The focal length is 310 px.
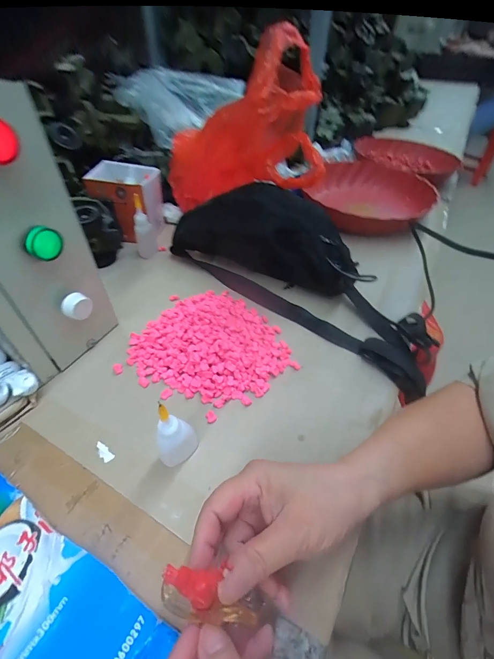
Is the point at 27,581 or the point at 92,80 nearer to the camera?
the point at 27,581

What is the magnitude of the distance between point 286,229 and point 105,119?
418 millimetres

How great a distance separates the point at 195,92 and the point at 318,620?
71.6 centimetres

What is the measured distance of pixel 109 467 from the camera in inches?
10.95

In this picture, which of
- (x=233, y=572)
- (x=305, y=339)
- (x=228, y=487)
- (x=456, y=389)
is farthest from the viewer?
(x=305, y=339)

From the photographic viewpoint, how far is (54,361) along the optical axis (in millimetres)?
335

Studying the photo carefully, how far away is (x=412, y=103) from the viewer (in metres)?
1.136

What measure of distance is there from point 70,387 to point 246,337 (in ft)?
0.638

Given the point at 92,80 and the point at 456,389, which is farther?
the point at 92,80

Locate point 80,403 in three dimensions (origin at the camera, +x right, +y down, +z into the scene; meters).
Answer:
(-0.171, 0.076, 0.322)

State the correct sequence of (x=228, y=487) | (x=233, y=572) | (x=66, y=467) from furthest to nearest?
(x=66, y=467) → (x=228, y=487) → (x=233, y=572)

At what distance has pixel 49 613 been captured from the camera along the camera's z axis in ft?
0.689

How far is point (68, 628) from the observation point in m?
0.206

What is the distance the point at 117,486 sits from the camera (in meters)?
0.268

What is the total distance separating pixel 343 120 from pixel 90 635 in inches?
46.15

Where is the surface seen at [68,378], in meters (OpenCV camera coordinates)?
(-0.194, 0.053, 0.341)

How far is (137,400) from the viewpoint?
325 mm

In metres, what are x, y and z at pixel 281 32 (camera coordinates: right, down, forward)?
(0.043, -0.373, 0.394)

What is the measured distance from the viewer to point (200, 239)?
0.460m

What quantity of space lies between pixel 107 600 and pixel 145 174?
0.511 meters

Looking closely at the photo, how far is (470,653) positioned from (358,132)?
3.745 ft

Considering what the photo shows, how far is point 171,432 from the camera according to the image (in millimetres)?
239

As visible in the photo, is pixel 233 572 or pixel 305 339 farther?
pixel 305 339
